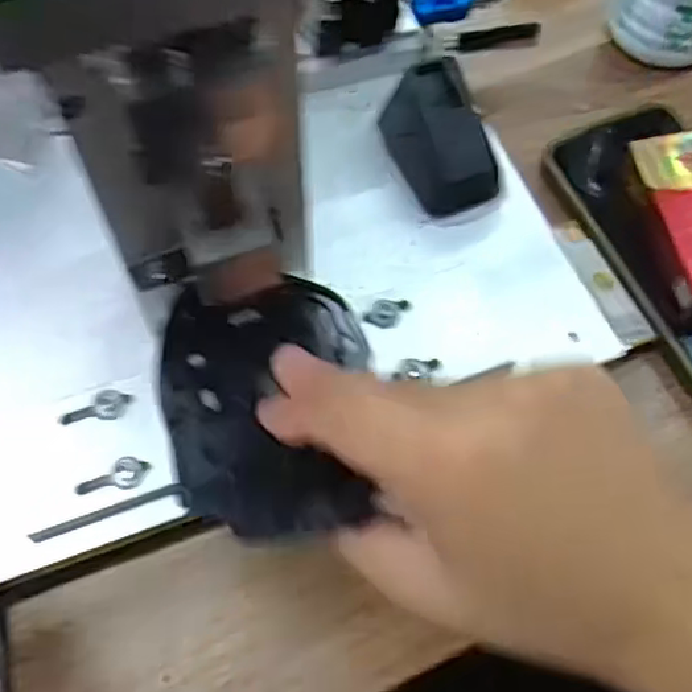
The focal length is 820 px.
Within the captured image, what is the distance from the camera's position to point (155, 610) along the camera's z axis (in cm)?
33.2

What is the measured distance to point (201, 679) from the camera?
325mm

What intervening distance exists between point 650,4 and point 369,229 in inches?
8.03

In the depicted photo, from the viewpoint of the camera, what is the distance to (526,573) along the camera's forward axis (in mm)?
222

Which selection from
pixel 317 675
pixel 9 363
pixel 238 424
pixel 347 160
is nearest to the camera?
pixel 238 424

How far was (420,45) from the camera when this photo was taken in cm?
42.0

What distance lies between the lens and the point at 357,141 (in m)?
0.41

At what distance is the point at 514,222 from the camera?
1.263 ft

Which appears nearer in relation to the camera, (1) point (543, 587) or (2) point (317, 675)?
(1) point (543, 587)

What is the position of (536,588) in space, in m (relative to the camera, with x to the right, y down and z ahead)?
(0.051, 0.065, 0.224)

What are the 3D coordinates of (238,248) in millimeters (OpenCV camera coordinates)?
(-32, -29, 245)

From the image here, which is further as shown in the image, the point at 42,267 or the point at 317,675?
the point at 42,267

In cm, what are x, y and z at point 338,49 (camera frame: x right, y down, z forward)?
(-0.4, -14.8, 40.3)

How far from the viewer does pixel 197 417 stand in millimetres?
285

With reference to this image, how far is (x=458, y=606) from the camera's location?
23.6 cm

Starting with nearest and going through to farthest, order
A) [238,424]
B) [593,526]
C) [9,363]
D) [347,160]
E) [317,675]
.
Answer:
[593,526]
[238,424]
[317,675]
[9,363]
[347,160]

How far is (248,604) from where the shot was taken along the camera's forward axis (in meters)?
0.33

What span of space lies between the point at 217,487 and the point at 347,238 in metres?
0.15

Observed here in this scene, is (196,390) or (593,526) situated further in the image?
(196,390)

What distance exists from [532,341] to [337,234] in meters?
0.10

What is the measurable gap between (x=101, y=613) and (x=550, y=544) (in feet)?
0.64

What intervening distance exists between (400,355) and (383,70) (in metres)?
0.16

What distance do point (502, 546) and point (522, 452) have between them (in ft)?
0.09
